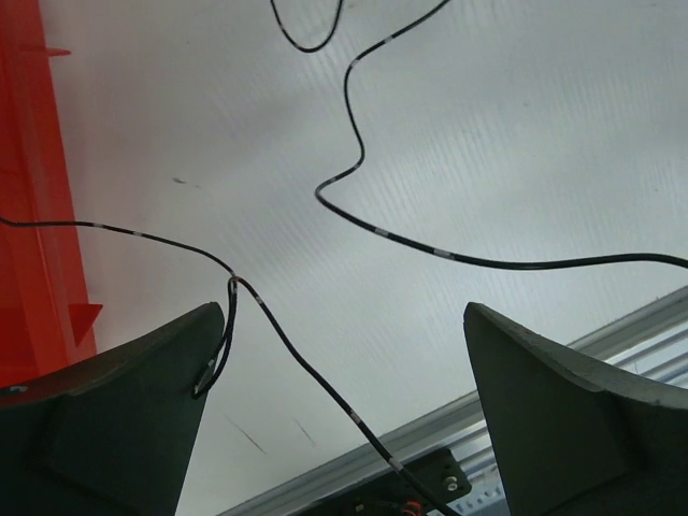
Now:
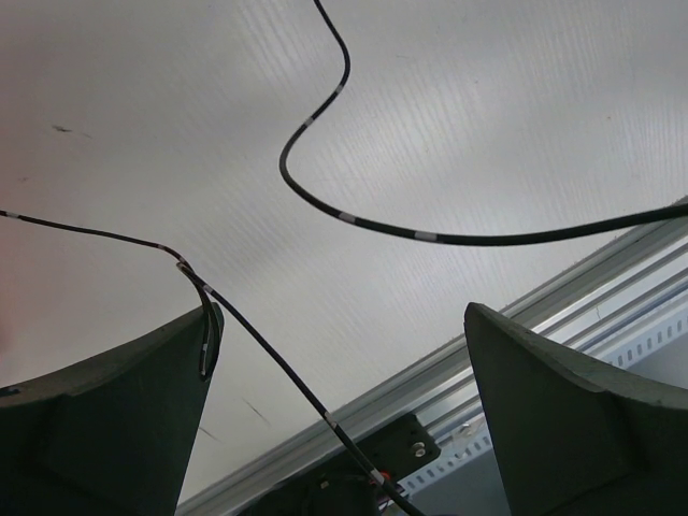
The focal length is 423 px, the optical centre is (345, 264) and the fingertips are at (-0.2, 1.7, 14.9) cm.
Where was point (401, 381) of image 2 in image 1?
[440, 415]
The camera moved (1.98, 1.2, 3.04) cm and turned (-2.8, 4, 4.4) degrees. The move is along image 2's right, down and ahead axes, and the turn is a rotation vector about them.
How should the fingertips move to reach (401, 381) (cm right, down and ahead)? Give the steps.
Same point in image 1: (440, 415)
Lens distortion: small, but the point shifts too little to triangulate reliably
Depth by eye ≈ 35.2 cm
Right of the camera = (x - centre x) × depth / focal length = (401 - 345) × 35.2 / 423 = 4.7 cm
Down from the camera = (y - centre y) × depth / focal length = (381 - 264) × 35.2 / 423 = 9.7 cm
Offset = (right, down, depth) - fingertips = (4.7, 9.7, 35.2) - (-0.2, 1.7, 14.9) = (4.9, 8.0, 20.3) cm
Would closing now pinch that exact spot? no
